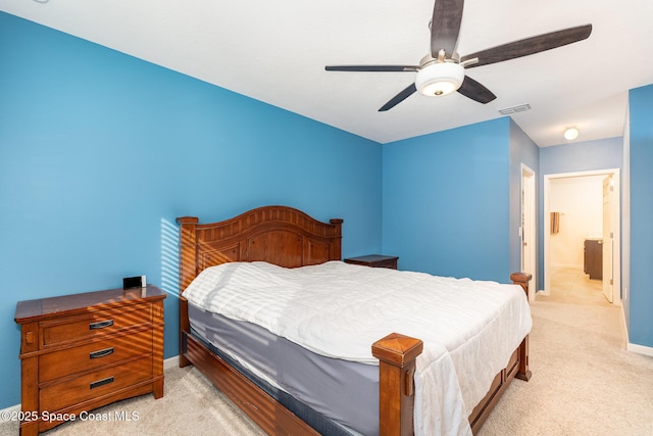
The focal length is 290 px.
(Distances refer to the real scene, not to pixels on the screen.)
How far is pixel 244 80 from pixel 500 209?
11.5ft

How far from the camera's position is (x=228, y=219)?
3062mm

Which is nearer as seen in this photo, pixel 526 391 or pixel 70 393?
pixel 70 393

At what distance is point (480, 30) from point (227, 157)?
97.0 inches

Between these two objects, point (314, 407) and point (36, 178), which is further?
point (36, 178)

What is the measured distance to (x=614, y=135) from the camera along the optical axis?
15.3 feet

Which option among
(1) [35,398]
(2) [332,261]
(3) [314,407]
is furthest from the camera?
(2) [332,261]

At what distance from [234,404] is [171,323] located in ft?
3.40

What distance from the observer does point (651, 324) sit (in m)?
2.89

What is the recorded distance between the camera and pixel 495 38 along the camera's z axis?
217 centimetres

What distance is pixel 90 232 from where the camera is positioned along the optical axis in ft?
7.41

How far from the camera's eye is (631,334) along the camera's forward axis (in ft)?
9.86

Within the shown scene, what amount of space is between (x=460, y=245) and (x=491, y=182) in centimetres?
97

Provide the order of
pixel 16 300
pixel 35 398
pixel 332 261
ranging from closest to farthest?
pixel 35 398
pixel 16 300
pixel 332 261

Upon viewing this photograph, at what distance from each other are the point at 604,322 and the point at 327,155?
4.23 metres

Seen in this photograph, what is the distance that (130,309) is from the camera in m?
2.00

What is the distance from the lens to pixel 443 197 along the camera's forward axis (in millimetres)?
4438

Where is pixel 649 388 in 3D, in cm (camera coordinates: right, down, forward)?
(254, 134, 230)

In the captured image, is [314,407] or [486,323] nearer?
[314,407]

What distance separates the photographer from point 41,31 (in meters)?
2.09

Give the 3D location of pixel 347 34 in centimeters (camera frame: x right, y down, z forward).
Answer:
(15, -135, 215)

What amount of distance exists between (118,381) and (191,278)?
0.91 m

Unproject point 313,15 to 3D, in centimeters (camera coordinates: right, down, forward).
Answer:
(-9, -135, 196)
